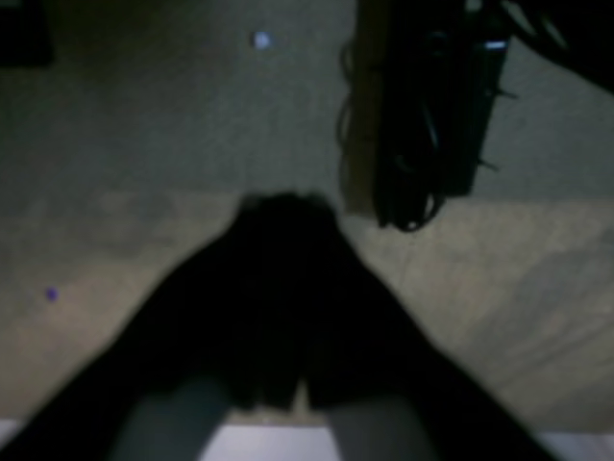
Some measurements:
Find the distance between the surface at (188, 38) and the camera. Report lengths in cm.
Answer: 53.3
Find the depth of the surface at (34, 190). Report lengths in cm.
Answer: 63.5
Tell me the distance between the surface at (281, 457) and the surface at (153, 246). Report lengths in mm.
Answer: 427
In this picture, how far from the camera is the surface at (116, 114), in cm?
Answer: 58.1
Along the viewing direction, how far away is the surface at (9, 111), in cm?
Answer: 57.3
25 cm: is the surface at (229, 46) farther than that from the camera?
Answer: Yes
